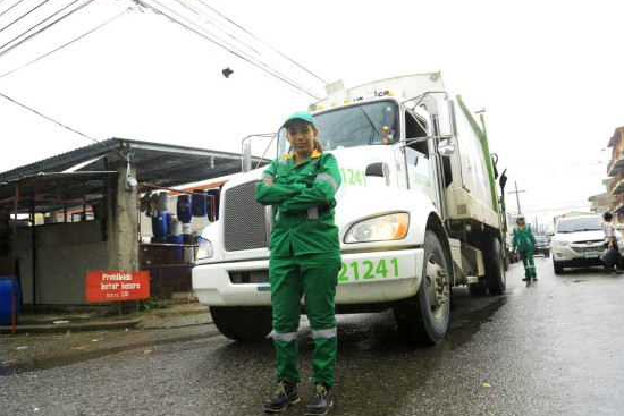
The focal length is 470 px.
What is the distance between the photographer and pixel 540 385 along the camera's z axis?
3.07 meters

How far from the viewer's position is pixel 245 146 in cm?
573

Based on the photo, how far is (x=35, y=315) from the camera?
11137mm

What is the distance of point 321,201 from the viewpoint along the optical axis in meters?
2.93

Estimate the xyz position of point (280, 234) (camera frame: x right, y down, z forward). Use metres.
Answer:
(-0.20, 0.17, 3.07)

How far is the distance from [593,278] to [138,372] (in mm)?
10475

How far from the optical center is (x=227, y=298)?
432 centimetres

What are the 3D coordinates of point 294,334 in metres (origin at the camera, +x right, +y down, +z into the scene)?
(-0.11, 0.81, 3.00)

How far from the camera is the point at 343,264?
3.79m

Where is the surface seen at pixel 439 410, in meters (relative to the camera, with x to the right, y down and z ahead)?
(0.73, 1.16, 2.69)

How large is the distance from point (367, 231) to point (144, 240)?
29.9 feet

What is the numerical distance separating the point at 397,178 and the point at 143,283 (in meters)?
6.49

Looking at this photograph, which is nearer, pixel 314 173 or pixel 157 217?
pixel 314 173

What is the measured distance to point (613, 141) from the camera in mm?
63567

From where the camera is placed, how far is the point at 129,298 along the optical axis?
29.7ft

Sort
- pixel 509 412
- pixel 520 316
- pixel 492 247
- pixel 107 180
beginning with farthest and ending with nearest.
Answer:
pixel 107 180 > pixel 492 247 > pixel 520 316 > pixel 509 412

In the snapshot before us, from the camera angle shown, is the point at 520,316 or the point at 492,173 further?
the point at 492,173

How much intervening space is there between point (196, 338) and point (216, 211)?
676cm

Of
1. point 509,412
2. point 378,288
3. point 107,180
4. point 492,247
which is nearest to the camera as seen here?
point 509,412

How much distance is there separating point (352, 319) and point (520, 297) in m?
3.43

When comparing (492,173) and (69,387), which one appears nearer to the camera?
(69,387)

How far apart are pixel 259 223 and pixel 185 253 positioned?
8.46 metres

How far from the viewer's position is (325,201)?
9.67 ft
